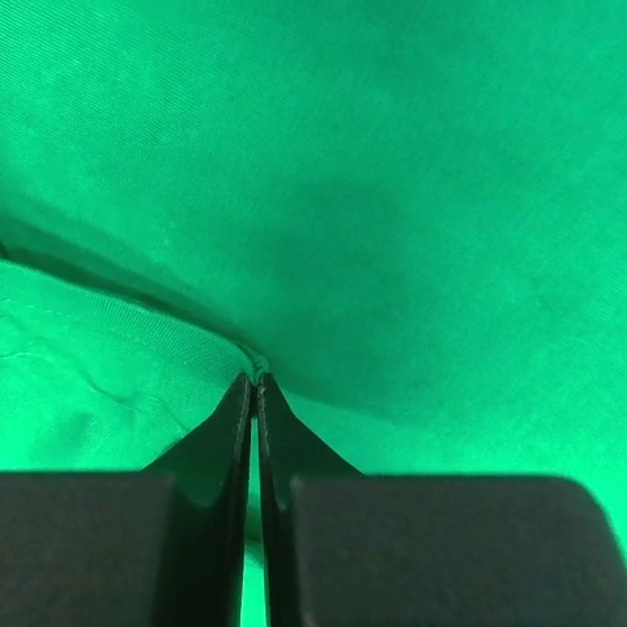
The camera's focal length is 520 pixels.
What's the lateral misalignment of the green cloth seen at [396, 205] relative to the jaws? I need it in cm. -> right: 3.3
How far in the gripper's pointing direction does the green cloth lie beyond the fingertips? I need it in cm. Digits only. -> 1.4
